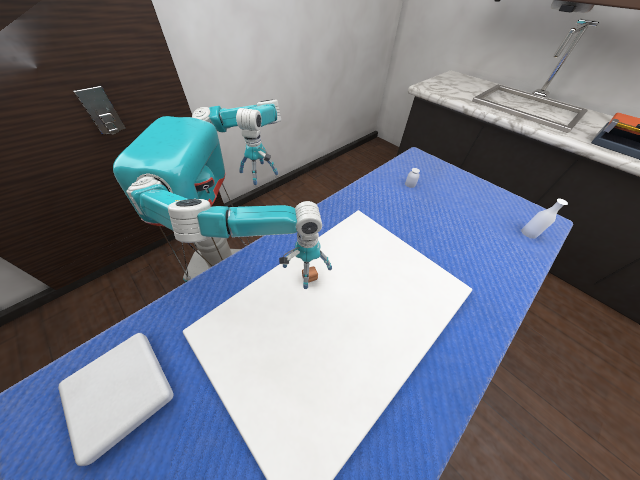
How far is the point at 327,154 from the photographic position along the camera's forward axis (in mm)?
2798

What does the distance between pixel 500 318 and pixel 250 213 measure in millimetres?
954

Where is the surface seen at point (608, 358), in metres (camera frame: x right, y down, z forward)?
(1.824, 0.749, 1.533)

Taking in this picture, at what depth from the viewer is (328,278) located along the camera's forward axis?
958 mm

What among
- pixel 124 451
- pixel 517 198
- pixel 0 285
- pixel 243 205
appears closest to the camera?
pixel 124 451

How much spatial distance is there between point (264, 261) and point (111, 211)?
127.9cm

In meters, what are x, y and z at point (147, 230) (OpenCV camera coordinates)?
(-1.288, -0.071, 1.810)

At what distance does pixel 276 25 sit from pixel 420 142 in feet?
4.68

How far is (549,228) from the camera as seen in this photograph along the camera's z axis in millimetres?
1203

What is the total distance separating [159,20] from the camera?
1.27m

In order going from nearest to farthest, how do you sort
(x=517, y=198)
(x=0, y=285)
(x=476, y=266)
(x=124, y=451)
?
(x=124, y=451) → (x=476, y=266) → (x=517, y=198) → (x=0, y=285)

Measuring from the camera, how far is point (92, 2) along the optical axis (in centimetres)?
104.9

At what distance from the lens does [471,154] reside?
1.90 metres

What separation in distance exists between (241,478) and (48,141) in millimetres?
1684

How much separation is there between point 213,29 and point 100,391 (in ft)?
6.05

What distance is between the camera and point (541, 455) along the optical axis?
4.002ft

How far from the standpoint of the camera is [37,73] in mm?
1058

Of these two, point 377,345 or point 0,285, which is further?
point 0,285

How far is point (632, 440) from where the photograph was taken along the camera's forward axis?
127.1 centimetres

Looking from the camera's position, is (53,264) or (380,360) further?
(53,264)

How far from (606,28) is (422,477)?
107.07 inches

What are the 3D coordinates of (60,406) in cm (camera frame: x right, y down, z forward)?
(-72.7, 46.7, 67.9)
